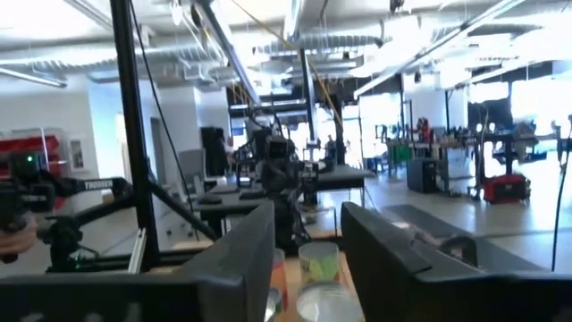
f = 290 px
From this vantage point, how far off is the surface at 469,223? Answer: 3.322m, roughly.
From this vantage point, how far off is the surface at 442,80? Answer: 4.867m, roughly.
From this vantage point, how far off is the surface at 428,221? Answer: 3.494m, roughly.
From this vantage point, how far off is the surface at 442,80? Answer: 4.864m, roughly.
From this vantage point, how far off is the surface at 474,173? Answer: 4.526m, roughly.
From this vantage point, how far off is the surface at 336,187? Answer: 1.193m, roughly.
